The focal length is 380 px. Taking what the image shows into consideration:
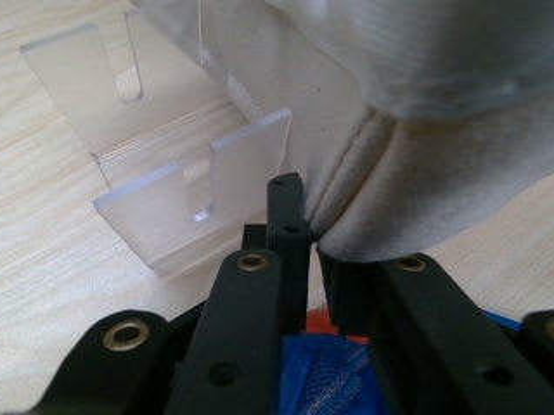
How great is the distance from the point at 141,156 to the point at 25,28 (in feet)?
0.367

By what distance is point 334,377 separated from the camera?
0.129 metres

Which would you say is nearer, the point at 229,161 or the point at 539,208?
the point at 229,161

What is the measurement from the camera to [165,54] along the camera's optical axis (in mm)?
157

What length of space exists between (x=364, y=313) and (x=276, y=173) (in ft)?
0.231

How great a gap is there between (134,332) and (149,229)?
0.233ft

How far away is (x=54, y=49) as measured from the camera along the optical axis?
0.122m

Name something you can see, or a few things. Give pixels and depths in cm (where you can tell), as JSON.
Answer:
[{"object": "white cap", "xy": [473, 165], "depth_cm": 5.9}, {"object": "clear acrylic stand", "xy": [170, 165]}]

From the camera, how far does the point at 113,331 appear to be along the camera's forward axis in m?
0.061

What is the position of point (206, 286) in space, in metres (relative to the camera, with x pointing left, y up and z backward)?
(0.030, -0.034, -0.164)

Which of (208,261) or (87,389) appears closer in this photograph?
(87,389)

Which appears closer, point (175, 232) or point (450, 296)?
point (450, 296)

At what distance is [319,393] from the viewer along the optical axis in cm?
12.6

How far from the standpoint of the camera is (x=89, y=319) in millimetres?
155

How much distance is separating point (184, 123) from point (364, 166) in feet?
0.478

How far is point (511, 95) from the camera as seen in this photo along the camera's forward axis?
0.050 meters

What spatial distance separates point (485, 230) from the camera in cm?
18.4

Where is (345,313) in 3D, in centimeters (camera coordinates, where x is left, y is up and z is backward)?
(-1.6, -2.4, -8.6)
